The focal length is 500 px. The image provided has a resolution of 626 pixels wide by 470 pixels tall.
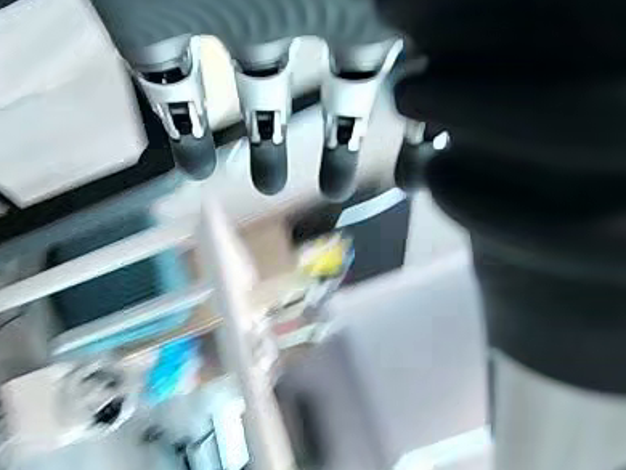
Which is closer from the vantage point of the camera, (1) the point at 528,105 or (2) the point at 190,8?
(1) the point at 528,105

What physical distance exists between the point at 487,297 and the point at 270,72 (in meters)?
0.14

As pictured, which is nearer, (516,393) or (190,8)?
(516,393)

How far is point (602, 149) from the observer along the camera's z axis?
0.05 meters

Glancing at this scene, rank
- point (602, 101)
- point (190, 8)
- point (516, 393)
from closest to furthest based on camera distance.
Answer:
point (602, 101) → point (516, 393) → point (190, 8)

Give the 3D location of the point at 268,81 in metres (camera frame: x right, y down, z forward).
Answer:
(-0.016, -0.058, 0.196)

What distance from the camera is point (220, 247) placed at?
3.675 ft

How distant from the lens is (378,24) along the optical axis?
8.2cm

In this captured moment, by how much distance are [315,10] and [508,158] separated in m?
0.06

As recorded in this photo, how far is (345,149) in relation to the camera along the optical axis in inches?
8.32

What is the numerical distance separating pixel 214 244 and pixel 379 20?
107.2cm

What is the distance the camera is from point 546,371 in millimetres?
73

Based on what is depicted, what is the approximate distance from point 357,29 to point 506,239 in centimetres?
5.6

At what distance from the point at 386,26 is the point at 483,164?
2.9 cm

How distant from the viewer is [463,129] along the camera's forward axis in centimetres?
6.5

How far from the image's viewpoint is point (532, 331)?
68 mm

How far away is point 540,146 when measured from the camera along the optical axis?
0.05 metres

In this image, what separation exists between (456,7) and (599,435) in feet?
0.23

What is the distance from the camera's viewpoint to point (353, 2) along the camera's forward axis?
8.2 cm

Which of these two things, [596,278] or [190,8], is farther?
[190,8]

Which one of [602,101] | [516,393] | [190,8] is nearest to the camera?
[602,101]

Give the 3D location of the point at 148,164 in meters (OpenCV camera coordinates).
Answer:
(-0.098, -0.041, 0.310)

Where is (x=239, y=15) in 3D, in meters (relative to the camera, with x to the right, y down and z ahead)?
(-0.015, -0.045, 0.107)
